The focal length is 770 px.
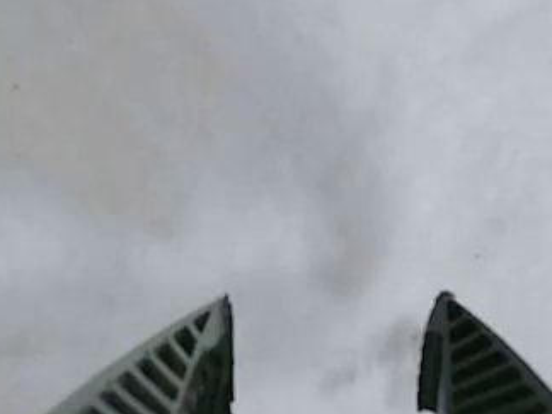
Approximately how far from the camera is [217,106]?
12.9 cm

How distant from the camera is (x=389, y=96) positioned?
0.129 meters

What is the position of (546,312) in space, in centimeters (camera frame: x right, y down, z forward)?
(4.8, 1.9, 13.8)

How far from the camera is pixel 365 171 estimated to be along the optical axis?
0.434ft

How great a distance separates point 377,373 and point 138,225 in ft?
0.166

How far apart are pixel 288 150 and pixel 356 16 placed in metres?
0.025

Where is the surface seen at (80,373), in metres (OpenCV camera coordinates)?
(-0.035, 0.030, 0.141)

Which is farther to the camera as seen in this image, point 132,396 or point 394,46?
point 394,46

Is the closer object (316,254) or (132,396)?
(132,396)

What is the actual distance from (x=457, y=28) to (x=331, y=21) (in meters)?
0.021

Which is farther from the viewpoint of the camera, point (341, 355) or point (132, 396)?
point (341, 355)

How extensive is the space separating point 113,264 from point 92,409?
0.134 feet

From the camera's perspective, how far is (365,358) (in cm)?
14.0

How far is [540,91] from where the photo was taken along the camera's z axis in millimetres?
129

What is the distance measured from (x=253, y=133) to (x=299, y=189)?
0.041 ft

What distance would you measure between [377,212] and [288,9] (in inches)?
1.48

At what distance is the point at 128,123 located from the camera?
0.130 metres

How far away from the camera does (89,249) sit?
135 mm

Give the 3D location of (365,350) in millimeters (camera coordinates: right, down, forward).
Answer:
(16, 26, 140)

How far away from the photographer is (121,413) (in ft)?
0.327

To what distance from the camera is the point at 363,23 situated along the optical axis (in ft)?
0.414
